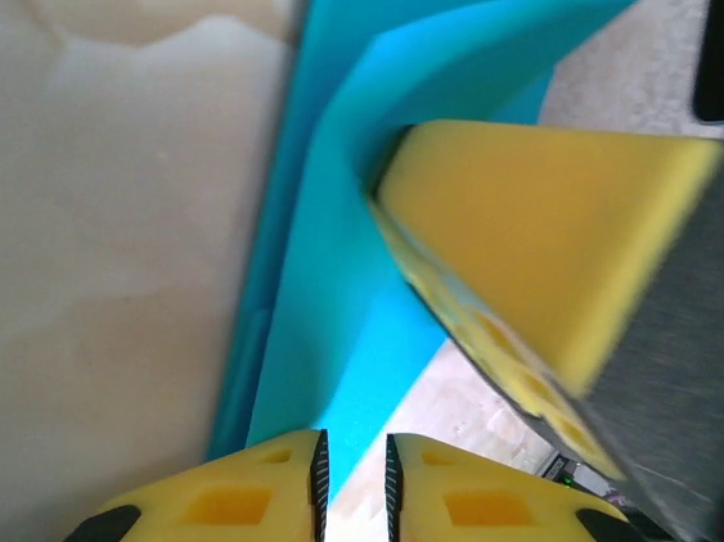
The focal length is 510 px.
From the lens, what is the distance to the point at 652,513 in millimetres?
74

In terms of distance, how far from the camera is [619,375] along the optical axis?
0.06 metres

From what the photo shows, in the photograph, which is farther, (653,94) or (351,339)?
(653,94)

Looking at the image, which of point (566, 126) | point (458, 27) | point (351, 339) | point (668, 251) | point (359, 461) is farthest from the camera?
point (566, 126)

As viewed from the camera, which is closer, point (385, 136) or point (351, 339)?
point (385, 136)

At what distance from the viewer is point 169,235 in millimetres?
65

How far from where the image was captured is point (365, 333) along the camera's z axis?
11.0cm

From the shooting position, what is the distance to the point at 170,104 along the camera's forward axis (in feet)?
0.19

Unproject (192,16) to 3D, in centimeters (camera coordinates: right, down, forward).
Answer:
(-1.9, -2.9, 5.7)

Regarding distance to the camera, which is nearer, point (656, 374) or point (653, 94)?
point (656, 374)

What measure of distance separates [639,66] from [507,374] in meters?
0.17

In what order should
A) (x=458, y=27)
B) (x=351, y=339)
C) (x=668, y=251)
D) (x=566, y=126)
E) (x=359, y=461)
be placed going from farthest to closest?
(x=566, y=126) > (x=359, y=461) > (x=351, y=339) > (x=458, y=27) > (x=668, y=251)

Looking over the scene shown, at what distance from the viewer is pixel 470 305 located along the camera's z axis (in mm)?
76

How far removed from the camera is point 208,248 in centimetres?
7.1

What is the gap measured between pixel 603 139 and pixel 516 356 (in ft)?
0.10

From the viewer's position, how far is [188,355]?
0.07 meters

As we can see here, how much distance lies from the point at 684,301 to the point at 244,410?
68 mm

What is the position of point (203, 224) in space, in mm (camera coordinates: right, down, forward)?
(-22, -6, 68)

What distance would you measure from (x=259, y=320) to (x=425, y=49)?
0.05 m

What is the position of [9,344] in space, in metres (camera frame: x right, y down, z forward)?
(-0.039, 0.008, 0.054)

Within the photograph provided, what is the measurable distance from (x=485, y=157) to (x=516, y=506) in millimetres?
48

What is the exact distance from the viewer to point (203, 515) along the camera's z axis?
0.07 metres

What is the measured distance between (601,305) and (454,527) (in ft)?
0.10
